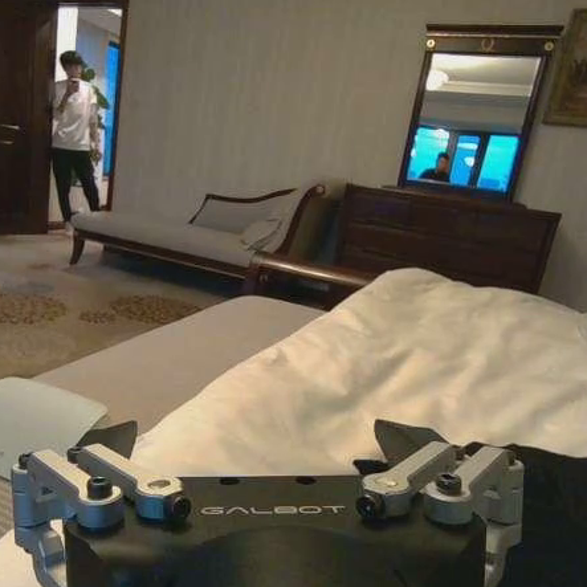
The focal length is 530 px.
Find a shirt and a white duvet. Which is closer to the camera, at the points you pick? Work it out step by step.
Shirt: pixel (74, 125), depth: about 457.6 cm
White duvet: pixel (426, 350), depth: about 84.4 cm
Comparison: 84.4 < 457.6
Answer: white duvet
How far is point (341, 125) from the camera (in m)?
3.595
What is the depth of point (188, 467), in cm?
40.2
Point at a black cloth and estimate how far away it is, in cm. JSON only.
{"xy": [69, 162], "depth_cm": 470.6}
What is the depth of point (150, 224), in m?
3.583
